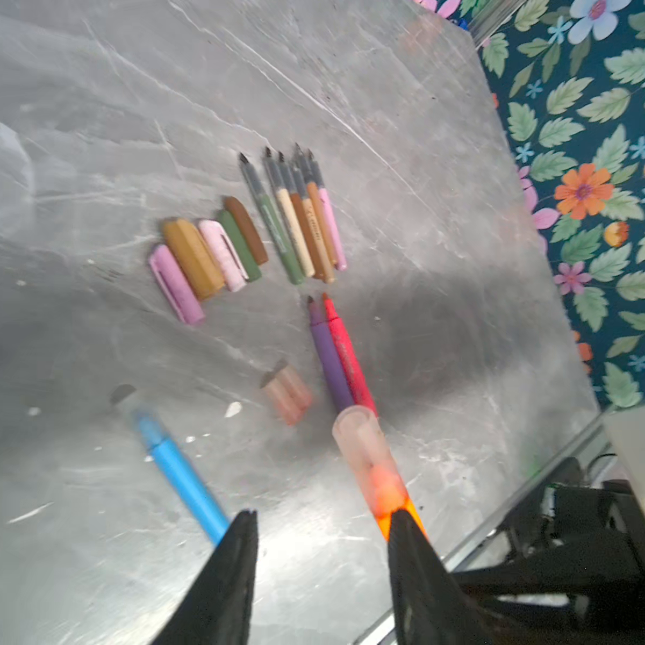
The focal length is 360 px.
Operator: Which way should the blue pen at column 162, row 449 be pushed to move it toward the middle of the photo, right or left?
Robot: right
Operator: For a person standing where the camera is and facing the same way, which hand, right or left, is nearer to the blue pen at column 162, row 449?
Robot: left
